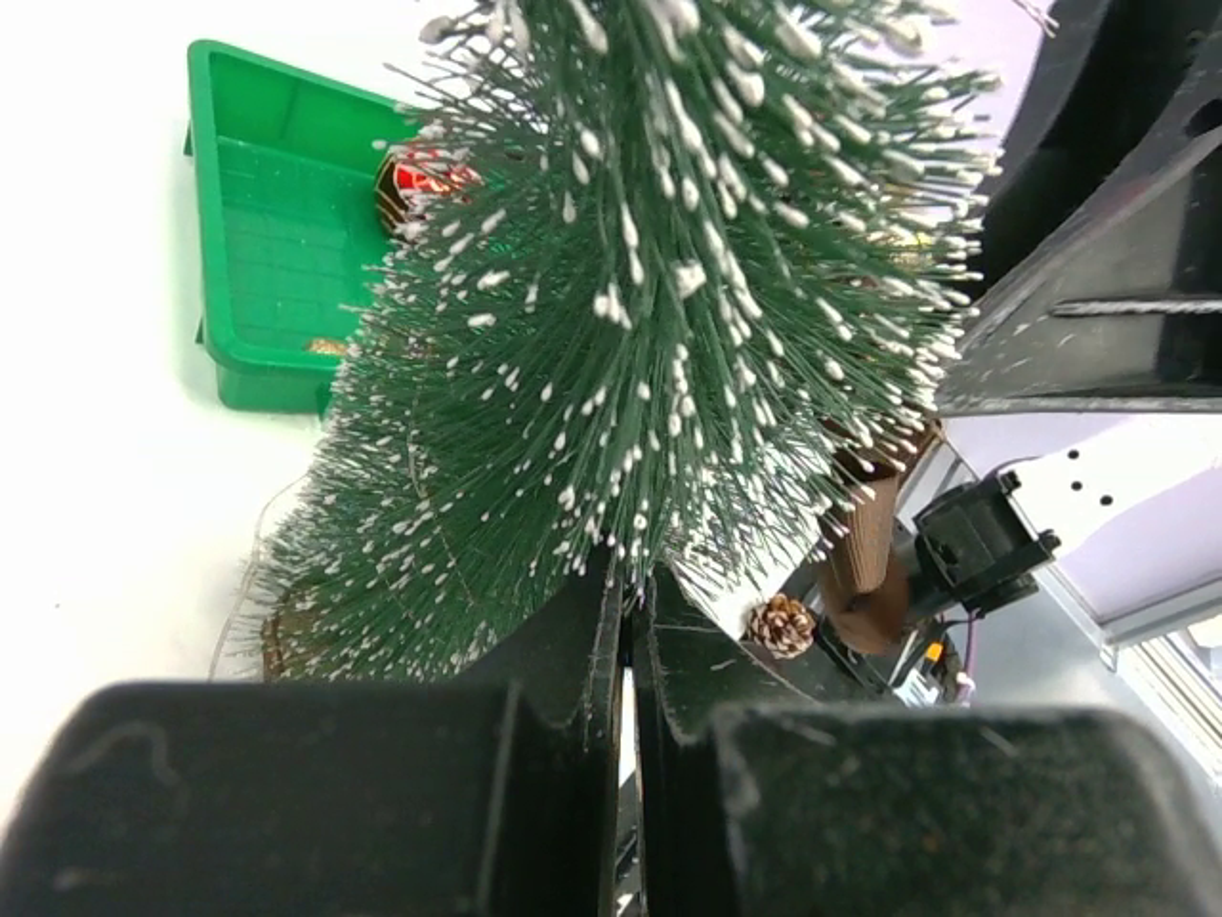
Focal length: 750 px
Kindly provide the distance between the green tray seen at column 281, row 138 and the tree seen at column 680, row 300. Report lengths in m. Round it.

0.51

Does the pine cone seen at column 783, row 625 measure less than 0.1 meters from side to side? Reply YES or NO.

YES.

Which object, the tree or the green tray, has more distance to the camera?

green tray

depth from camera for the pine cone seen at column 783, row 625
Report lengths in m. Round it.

0.52

